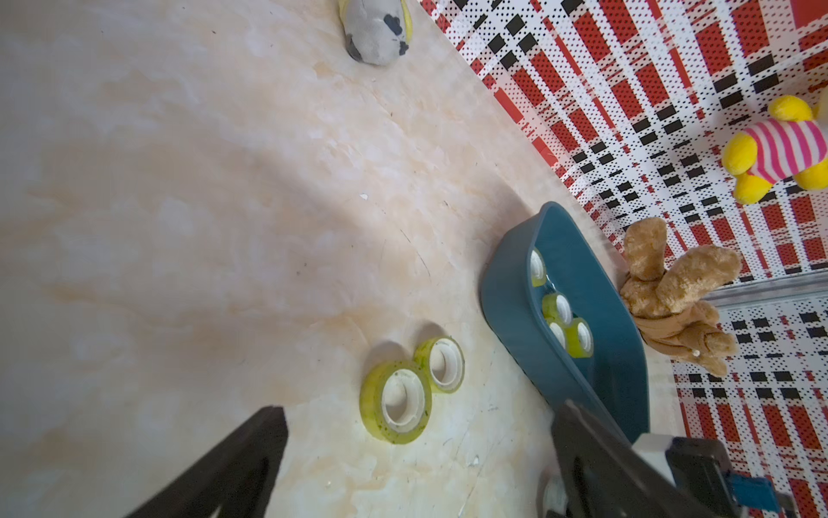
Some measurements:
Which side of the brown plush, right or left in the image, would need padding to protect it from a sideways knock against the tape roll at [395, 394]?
Left
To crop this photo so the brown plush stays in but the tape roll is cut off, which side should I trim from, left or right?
Left
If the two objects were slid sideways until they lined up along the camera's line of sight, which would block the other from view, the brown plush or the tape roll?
The tape roll
